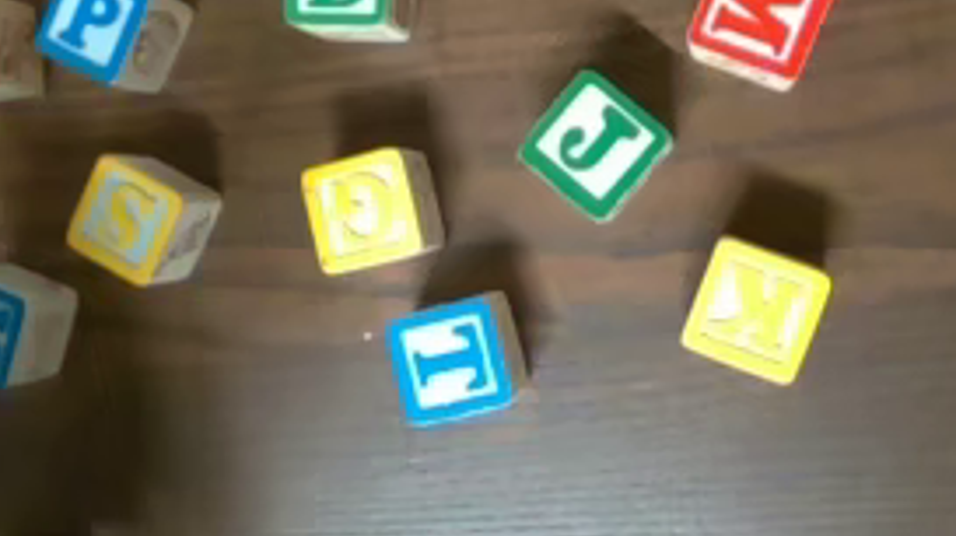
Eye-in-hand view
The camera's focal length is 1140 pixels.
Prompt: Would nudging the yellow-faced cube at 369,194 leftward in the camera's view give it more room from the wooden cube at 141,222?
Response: No

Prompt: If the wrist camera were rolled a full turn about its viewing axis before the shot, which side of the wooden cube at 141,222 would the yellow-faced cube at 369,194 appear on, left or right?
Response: Right

